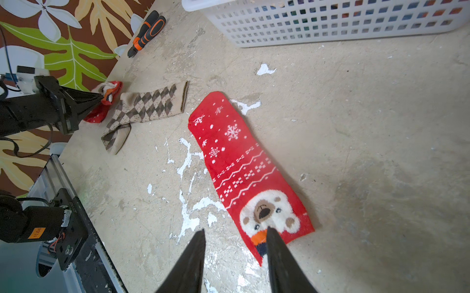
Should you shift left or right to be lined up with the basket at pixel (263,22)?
right
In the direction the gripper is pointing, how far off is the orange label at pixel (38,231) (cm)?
14.8
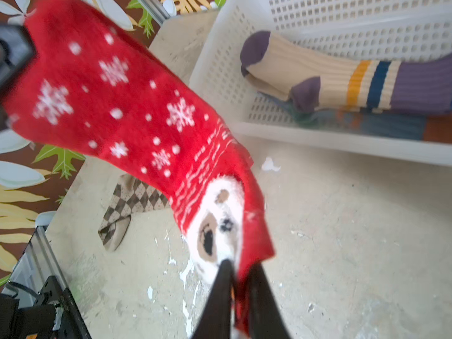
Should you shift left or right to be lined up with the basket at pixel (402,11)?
right
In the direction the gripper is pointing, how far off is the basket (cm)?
27.5
